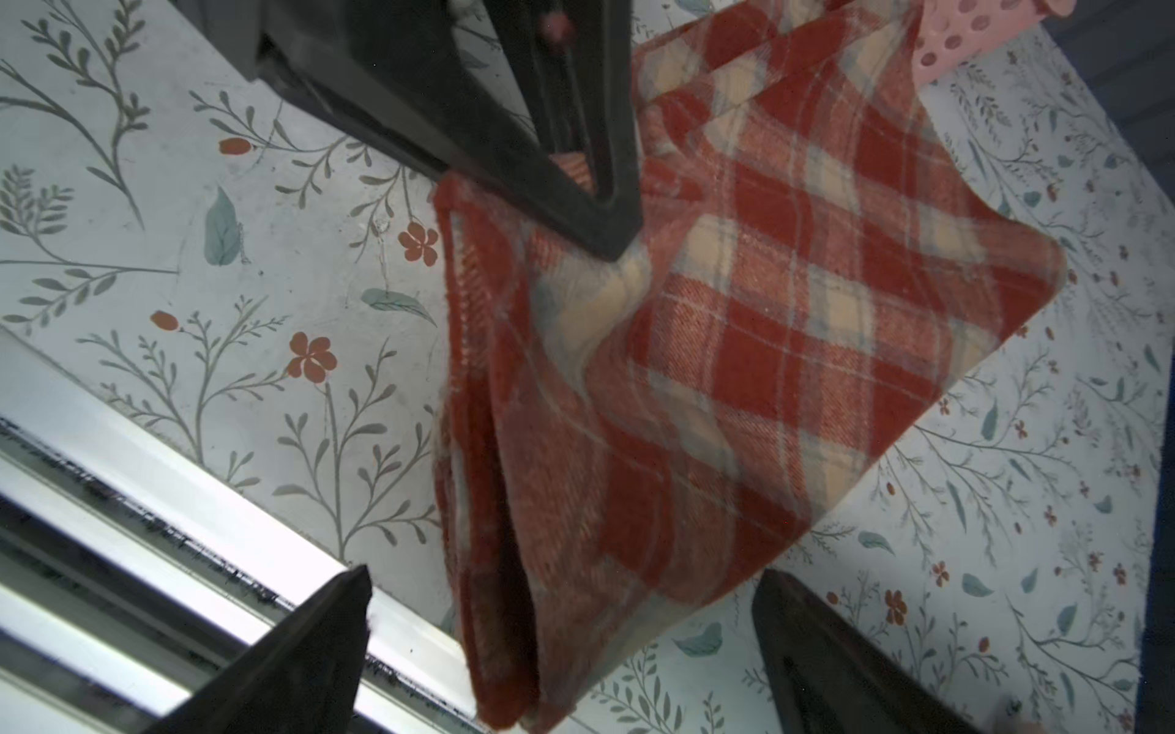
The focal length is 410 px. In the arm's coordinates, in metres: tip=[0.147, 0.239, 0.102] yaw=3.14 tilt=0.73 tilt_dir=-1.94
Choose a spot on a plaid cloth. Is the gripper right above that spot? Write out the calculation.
Plaid cloth: at (687, 388)
Going straight down, the gripper lands at: (511, 527)
Error right in the picture ≈ 0.087 m
Error up in the picture ≈ 0.062 m
Picture right, in the arm's axes = (cos(yaw), sin(yaw)) = (cos(3.14), sin(3.14)) = (-1.000, 0.002)
Picture up, in the arm's axes = (-sin(yaw), cos(yaw)) = (-0.002, -1.000)
Move = error right × picture right + error up × picture up = 0.087 × (-1.000, 0.002) + 0.062 × (-0.002, -1.000) = (-0.087, -0.062) m
Target = tip + move = (0.147, 0.239) + (-0.087, -0.062) = (0.060, 0.177) m
Distance to move = √((-0.087)² + (-0.062)²) = 0.107 m
Lined up (within 0.02 m)? 0.107 ≥ 0.02, so no
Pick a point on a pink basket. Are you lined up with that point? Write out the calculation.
Pink basket: at (964, 29)
Going straight down, the gripper lands at: (511, 527)
Error right in the picture ≈ 0.294 m
Error up in the picture ≈ 0.299 m
Picture right, in the arm's axes = (cos(yaw), sin(yaw)) = (cos(3.14), sin(3.14)) = (-1.000, 0.002)
Picture up, in the arm's axes = (-sin(yaw), cos(yaw)) = (-0.002, -1.000)
Move = error right × picture right + error up × picture up = 0.294 × (-1.000, 0.002) + 0.299 × (-0.002, -1.000) = (-0.295, -0.298) m
Target = tip + move = (0.147, 0.239) + (-0.295, -0.298) = (-0.148, -0.059) m
Distance to move = √((-0.295)² + (-0.298)²) = 0.419 m
Lined up (within 0.02 m)? 0.419 ≥ 0.02, so no
